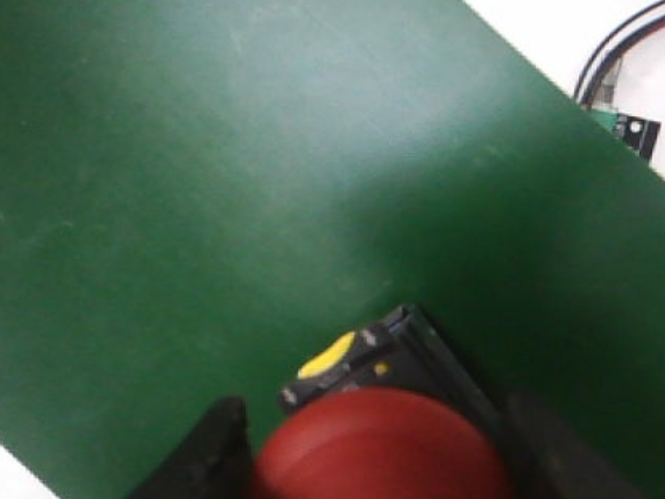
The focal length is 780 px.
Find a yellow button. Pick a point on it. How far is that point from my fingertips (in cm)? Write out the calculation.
Where the fingertips would meet: at (391, 458), depth ≈ 11.7 cm
Yellow button: at (332, 356), depth ≈ 14.4 cm
Ahead = object depth - fingertip depth = 14.4 - 11.7 = 2.7 cm
Right of the fingertips ≈ -1.0 cm
Down from the fingertips ≈ -1.1 cm
Total distance = √(ahead² + right² + down²) = √(2.7² + (-1.0)² + (-1.1)²) = 3.1 cm
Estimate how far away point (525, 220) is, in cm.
16.9
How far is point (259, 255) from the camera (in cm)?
17.5
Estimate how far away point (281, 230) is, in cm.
17.4
